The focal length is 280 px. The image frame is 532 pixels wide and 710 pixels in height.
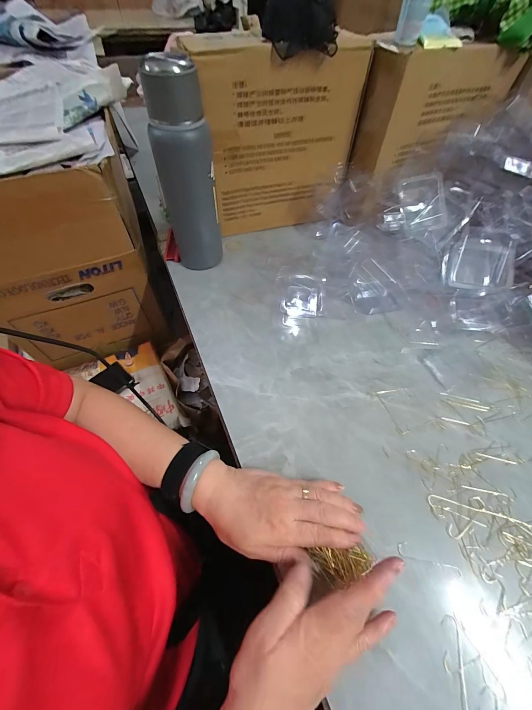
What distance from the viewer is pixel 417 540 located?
30.1 centimetres

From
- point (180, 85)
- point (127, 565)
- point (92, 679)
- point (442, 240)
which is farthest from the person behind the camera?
point (442, 240)

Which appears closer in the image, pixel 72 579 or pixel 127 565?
pixel 72 579

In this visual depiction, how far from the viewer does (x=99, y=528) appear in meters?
0.223

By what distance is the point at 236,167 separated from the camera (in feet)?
1.640

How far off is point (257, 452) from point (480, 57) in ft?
2.331

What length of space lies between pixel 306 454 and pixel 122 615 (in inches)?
8.74

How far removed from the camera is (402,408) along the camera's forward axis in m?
0.389

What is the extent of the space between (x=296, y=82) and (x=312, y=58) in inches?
1.25

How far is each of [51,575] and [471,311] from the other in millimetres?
609

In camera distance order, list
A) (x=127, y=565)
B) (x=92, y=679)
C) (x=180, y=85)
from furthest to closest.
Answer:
(x=180, y=85) > (x=127, y=565) > (x=92, y=679)

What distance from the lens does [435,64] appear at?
0.430 metres

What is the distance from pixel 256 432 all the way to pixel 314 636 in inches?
7.64

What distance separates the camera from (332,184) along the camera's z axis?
22.14 inches

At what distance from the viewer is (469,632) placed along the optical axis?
0.869 ft

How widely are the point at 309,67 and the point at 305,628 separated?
2.176ft

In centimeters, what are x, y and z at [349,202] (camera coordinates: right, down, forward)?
(16.9, -30.8, 56.8)

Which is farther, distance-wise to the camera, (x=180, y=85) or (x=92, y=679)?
(x=180, y=85)

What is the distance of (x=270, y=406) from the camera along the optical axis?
0.382 metres

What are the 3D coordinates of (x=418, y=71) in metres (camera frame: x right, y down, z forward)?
(0.228, -0.424, 0.421)

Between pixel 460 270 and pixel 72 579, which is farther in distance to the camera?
pixel 460 270

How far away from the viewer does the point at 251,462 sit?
34.2 cm

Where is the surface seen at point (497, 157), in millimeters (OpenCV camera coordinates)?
(431, -368, 524)
